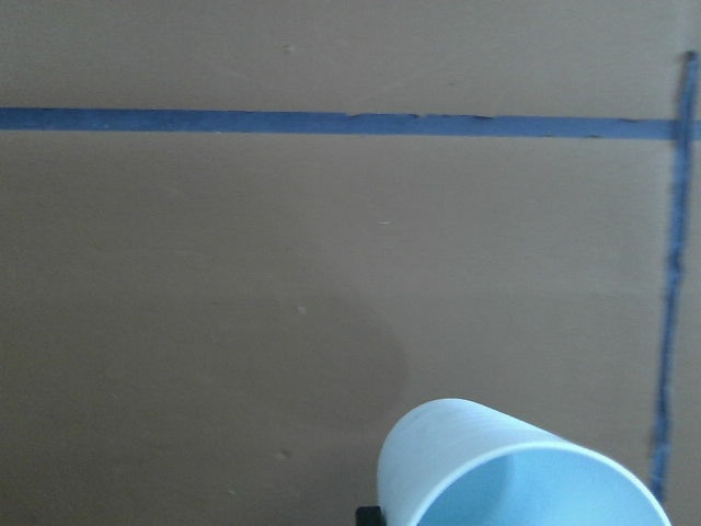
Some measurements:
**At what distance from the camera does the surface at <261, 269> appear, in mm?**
241 millimetres

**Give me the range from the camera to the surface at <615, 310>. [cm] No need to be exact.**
26 centimetres

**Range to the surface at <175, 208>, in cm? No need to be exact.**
24 centimetres

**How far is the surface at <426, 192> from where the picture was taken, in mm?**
245 millimetres

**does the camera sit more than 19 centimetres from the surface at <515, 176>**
yes

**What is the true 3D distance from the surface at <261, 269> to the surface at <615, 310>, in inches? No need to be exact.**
7 inches

